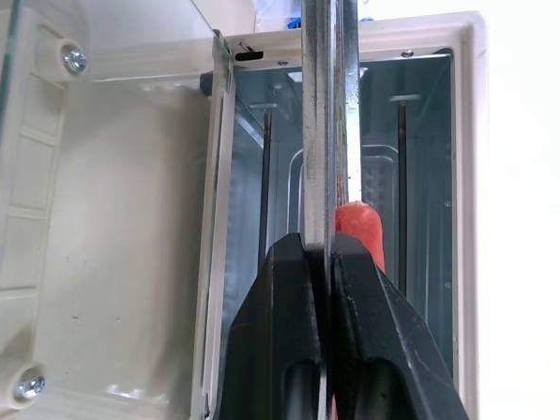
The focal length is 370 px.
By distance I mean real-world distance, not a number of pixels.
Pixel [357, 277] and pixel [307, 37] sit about 49 mm from each other.
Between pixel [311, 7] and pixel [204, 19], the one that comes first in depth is pixel [311, 7].
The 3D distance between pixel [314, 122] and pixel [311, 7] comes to 23 mm.
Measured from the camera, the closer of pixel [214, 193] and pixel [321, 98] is pixel [321, 98].
